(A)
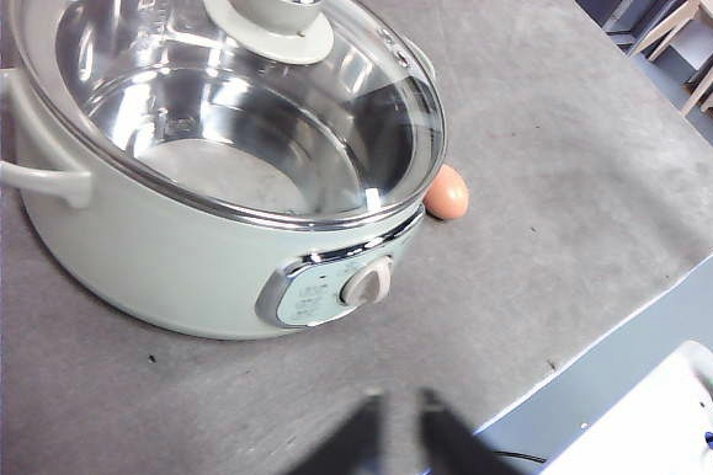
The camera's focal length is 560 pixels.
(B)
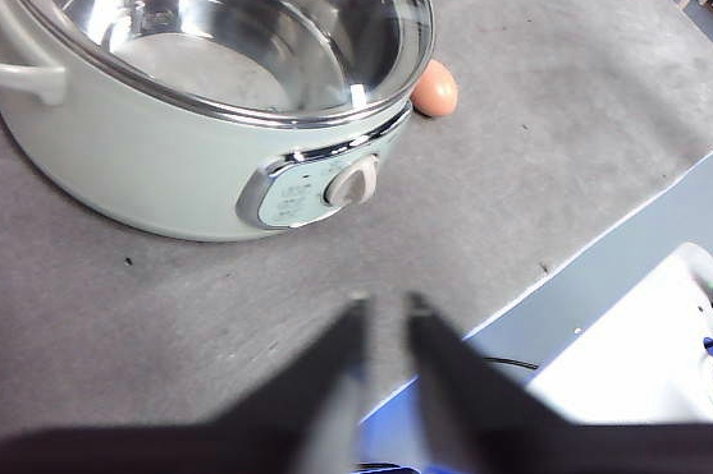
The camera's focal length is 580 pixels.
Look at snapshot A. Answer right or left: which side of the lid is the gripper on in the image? right
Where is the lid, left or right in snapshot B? left
